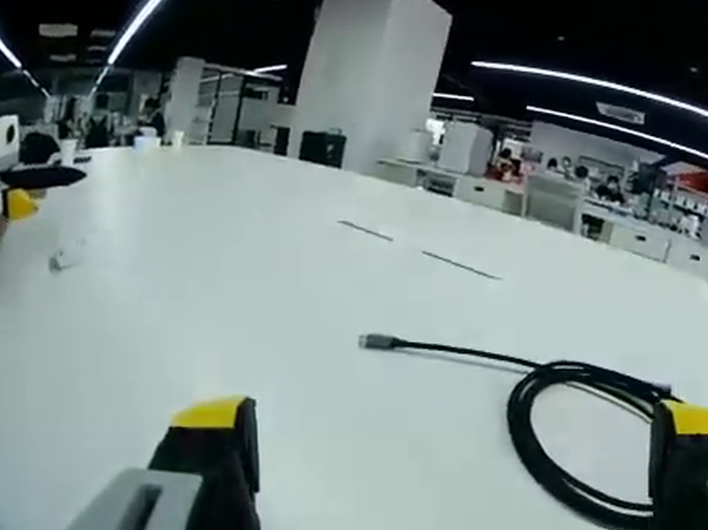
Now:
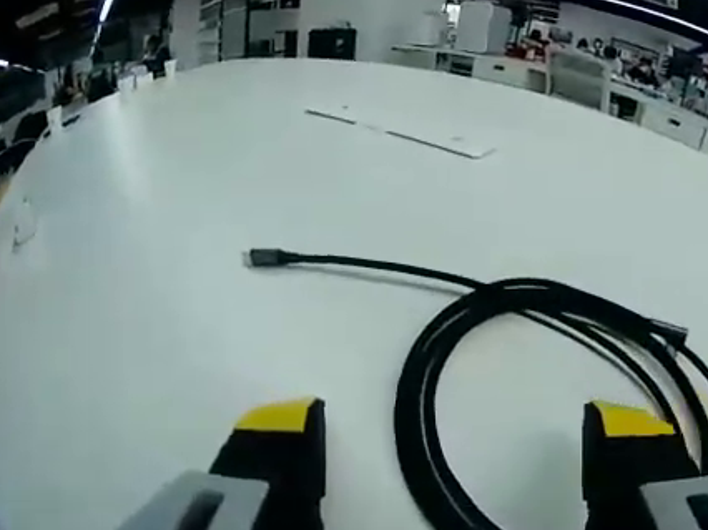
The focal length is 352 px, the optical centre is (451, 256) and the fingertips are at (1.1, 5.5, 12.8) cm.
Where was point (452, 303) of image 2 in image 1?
[525, 376]
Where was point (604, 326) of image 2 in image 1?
[626, 392]
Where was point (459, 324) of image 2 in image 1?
[532, 389]
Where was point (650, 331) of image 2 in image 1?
[652, 391]
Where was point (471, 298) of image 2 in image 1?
[534, 373]
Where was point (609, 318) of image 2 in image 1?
[628, 386]
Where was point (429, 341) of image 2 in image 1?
[521, 396]
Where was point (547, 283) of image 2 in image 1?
[582, 364]
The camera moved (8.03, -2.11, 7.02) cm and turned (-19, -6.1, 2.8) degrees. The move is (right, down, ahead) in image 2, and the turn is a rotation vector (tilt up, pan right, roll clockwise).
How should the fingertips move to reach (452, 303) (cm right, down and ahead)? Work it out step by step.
In image 1: (525, 376)
Lens distortion: small
Corrected for the turn = (525, 376) rotated by (19, 6.1, -2.8) degrees = (563, 252)
Disparity in x = 563 − 452 = 111 px
Pixels from centre = 563 − 451 = 112 px
Depth = (focal length × move right − pixels from centre × move ahead) ÷ disparity = (352 × 8.03 − 112 × 7.02) ÷ 111 = (2826.56 − 786.24) ÷ 111 = 2040.32 ÷ 111 = 18.4 cm
Right of the camera = (x − centre x) × depth ÷ focal length = (452 − 451) × 18.4 ÷ 352 = 0.1 cm
Down from the camera = (y − centre y) × depth ÷ focal length = (303 − 256) × 18.4 ÷ 352 = 2.5 cm
Offset = (right, down, depth) − fingertips = (0.1, 2.5, 18.4) − (1.1, 5.5, 12.8) = (-1.0, -3.0, 5.6) cm
Between the fingers? no
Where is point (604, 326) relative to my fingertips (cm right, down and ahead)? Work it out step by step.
In image 1: (626, 392)
Lens distortion: too large to triangulate
Depth by eye ≈ 18.1 cm
Right of the camera ≈ 8.5 cm
Down from the camera ≈ 3.9 cm
Offset = (right, down, depth) − fingertips = (8.5, 3.9, 18.1) − (1.1, 5.5, 12.8) = (7.4, -1.6, 5.3) cm
Between the fingers? no
